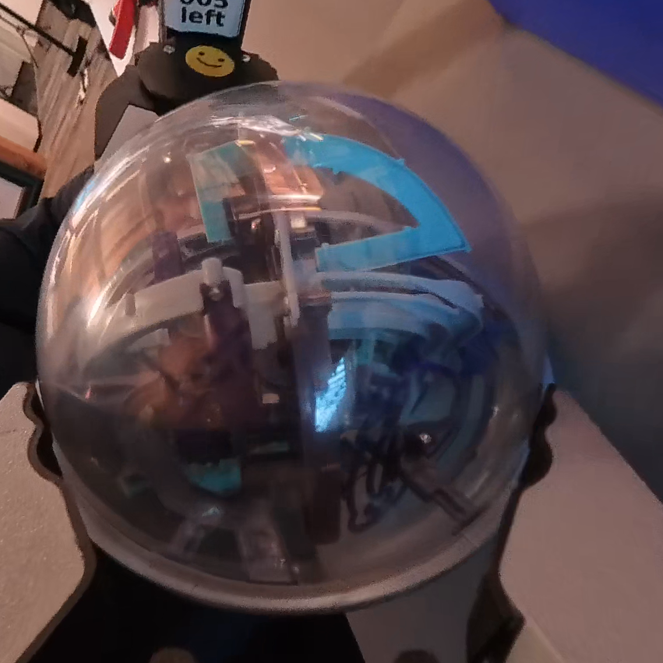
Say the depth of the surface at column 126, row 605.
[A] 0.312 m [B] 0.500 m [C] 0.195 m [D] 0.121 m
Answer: A
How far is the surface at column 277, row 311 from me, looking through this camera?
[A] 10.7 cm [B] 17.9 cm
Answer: A
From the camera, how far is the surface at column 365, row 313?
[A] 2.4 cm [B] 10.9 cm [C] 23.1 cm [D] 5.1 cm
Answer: B
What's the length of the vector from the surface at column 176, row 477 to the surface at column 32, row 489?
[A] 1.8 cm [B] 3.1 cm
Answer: B
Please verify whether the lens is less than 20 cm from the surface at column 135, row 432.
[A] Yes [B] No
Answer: A
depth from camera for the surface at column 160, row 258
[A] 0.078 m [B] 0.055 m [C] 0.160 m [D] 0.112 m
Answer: D
